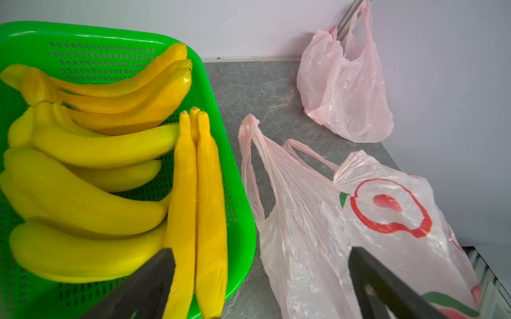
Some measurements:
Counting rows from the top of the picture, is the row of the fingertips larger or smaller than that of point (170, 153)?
Larger.

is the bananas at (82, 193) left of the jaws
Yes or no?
Yes.

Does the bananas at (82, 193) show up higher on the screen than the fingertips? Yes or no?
Yes.

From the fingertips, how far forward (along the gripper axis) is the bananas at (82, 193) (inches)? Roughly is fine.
3in.

